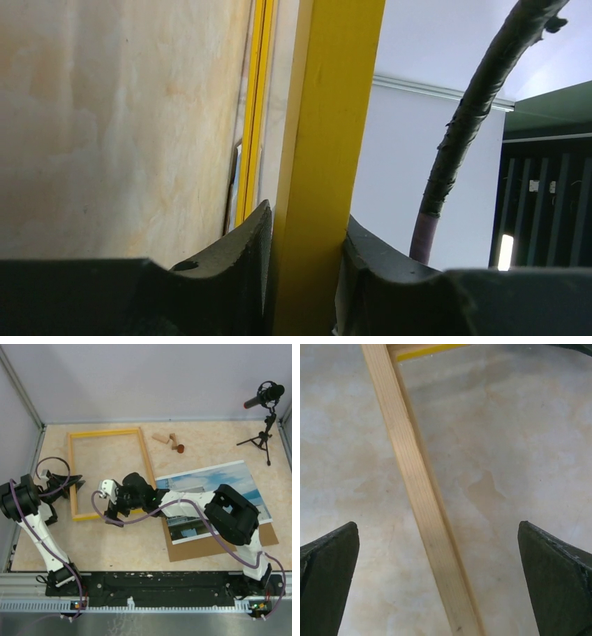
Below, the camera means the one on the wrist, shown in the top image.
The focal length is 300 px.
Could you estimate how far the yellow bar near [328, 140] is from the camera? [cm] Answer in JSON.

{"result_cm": 8.7}

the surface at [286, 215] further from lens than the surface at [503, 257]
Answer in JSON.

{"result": false}

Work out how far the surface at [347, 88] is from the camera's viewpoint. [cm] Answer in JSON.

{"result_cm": 8.5}

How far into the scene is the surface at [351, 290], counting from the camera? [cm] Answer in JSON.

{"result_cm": 8.1}

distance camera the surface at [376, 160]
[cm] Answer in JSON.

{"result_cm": 111.4}

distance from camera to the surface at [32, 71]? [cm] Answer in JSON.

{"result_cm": 6.2}

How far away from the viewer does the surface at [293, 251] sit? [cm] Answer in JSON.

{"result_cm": 9.3}

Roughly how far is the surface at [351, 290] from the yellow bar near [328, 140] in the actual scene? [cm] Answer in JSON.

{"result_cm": 4.2}

